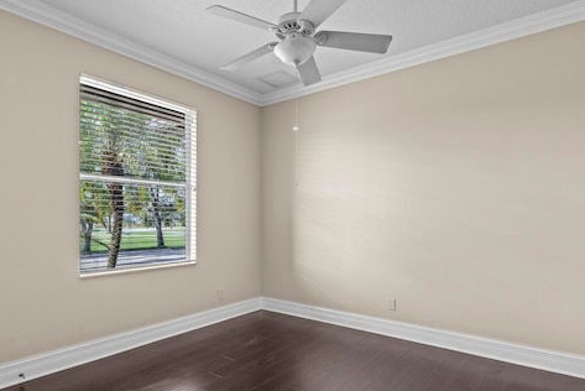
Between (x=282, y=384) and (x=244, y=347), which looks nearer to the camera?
(x=282, y=384)

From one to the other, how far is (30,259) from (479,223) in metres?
3.73

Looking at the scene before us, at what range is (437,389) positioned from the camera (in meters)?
2.62

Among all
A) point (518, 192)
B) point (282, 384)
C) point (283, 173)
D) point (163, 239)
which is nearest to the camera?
point (282, 384)

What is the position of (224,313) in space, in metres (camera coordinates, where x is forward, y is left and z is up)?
(4.25, 0.81, -1.40)

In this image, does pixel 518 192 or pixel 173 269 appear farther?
pixel 173 269

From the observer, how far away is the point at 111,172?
10.8 ft

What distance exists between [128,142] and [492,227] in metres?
3.39

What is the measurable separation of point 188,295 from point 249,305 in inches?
38.2

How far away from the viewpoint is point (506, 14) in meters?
3.13

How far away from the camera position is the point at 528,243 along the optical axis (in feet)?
10.3

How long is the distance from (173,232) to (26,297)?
4.89 ft

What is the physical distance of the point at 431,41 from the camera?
3.56m

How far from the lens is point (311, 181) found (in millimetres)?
4491

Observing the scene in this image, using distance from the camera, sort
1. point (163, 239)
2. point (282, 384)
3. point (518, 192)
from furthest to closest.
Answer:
1. point (163, 239)
2. point (518, 192)
3. point (282, 384)

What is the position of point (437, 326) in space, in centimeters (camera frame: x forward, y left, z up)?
(352, -137, -125)

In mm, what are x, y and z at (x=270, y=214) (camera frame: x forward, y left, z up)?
(4847, 305, -260)

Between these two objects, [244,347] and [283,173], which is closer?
[244,347]

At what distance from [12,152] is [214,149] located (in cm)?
204

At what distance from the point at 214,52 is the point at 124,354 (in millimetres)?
2967

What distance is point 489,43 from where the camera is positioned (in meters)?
3.41

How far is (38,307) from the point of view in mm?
2707

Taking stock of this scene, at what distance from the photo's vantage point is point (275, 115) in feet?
16.0
